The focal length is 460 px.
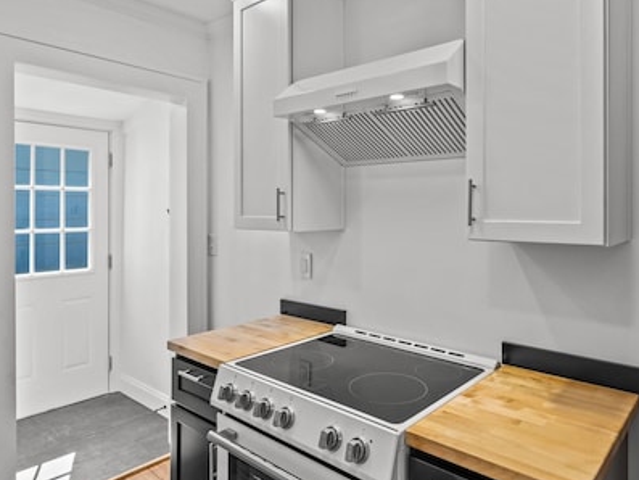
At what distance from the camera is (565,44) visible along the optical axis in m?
1.15

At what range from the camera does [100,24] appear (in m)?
2.36

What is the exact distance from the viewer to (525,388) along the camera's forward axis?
4.62ft

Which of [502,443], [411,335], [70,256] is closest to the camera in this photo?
[502,443]

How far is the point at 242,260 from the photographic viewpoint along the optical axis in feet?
8.80

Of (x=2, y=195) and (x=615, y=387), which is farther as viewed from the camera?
(x=2, y=195)

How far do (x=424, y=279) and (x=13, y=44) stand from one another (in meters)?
2.05

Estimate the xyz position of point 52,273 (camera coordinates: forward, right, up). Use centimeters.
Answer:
(365, -194, -22)

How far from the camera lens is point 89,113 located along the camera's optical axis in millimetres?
3625

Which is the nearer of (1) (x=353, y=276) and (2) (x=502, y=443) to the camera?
(2) (x=502, y=443)

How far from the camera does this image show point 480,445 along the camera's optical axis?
1.09 metres

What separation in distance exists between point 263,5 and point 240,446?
1725mm

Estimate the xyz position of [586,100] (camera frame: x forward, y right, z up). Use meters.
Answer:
(1.13, 0.71, 0.37)

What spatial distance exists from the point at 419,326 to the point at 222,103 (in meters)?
1.74

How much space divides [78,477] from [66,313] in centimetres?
135

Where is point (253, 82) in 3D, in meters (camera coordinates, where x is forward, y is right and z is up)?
(2.05, -0.29, 0.71)

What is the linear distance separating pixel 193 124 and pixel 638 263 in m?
2.37

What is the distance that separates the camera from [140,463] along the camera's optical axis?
2.89 m

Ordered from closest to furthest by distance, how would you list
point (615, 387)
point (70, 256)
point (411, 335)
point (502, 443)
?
1. point (502, 443)
2. point (615, 387)
3. point (411, 335)
4. point (70, 256)

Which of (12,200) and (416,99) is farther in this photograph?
(12,200)

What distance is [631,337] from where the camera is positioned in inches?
52.3

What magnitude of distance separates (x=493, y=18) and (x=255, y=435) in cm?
150

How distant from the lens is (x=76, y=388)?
149 inches
